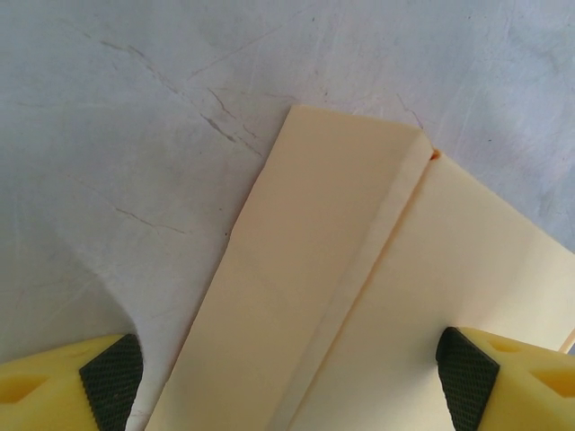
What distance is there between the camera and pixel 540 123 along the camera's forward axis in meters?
0.131

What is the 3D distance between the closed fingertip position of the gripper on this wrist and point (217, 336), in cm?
2.1

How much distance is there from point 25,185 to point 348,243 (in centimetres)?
5.8

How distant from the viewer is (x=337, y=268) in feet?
0.213

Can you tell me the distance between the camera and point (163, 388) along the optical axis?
0.094m

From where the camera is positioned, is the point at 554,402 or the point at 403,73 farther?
the point at 403,73

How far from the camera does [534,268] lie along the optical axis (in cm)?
10.3

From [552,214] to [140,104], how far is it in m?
0.187

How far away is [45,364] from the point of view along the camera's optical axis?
7.1 cm

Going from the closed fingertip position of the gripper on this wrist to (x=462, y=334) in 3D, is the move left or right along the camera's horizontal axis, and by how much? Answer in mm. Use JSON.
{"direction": "right", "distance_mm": 42}

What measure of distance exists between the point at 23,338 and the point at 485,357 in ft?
0.315

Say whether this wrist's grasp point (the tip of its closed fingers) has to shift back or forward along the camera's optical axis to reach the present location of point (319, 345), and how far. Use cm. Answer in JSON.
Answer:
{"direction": "back", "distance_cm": 2.5}

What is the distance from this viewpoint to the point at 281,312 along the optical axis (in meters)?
0.071

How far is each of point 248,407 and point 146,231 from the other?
4.2cm

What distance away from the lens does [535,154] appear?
13.8 centimetres

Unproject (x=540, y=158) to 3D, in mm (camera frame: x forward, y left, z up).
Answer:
(141, -104, 24)

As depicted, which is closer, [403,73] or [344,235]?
[344,235]

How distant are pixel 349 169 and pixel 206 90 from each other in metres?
0.032

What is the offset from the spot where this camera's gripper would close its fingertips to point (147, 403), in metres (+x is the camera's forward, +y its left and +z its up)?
(0.003, 0.038, -0.016)

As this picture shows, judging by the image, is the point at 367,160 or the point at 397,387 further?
the point at 397,387

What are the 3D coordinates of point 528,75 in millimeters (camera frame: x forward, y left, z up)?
(116, -82, 47)

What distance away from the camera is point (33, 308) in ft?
0.233

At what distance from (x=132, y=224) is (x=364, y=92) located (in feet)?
0.206

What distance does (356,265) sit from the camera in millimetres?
65

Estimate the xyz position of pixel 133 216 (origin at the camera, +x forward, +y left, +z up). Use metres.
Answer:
(0.073, 0.031, 0.000)
